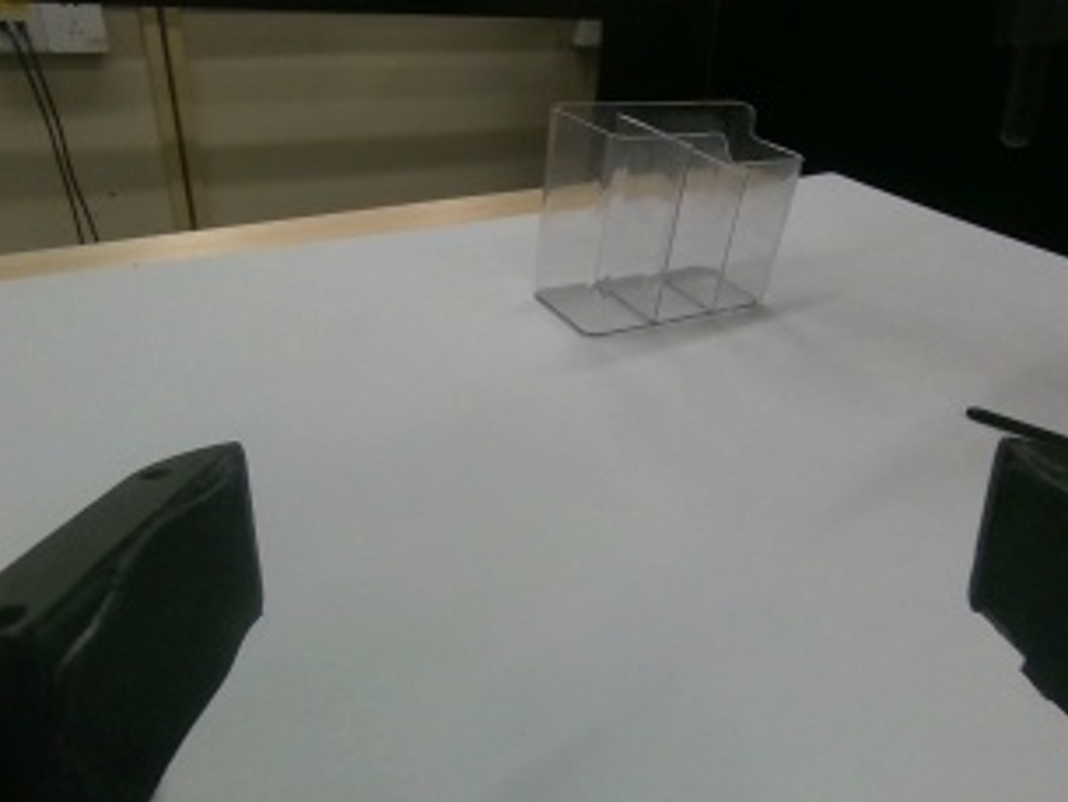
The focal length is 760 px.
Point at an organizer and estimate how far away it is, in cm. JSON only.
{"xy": [663, 218], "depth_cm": 36.8}
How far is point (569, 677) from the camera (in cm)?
21.4
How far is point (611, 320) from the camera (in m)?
0.388
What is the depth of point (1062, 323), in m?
0.462
